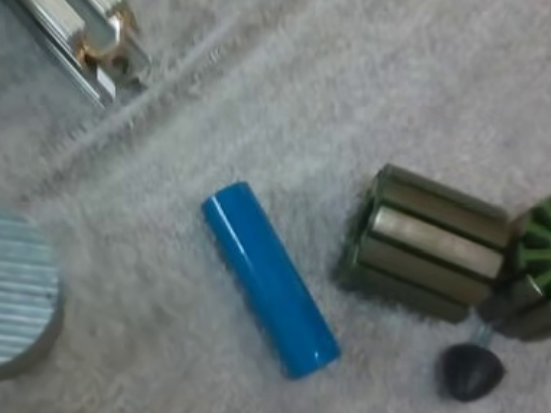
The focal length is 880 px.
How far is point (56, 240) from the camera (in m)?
0.285
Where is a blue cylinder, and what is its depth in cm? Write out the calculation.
Pixel: (271, 280)
Edge pixels: (220, 191), (318, 368)
Size in pixels = sqrt((318 - 220)^2 + (368 - 191)^2) = 202 px
Physical size: about 6.4 cm
Depth = focal length * physical size / size in pixels = 880 * 6.4 / 202 = 27.9 cm
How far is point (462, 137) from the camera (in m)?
0.315
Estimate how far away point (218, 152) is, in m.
0.301
